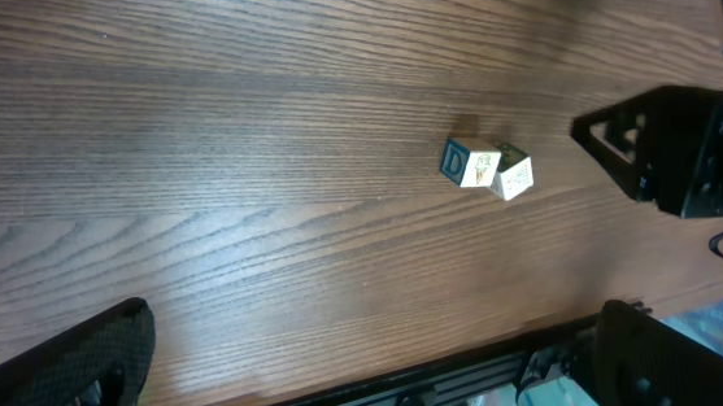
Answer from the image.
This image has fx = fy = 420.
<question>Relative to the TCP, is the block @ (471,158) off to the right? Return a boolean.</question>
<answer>True</answer>
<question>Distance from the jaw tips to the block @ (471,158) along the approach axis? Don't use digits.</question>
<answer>Eight inches.</answer>
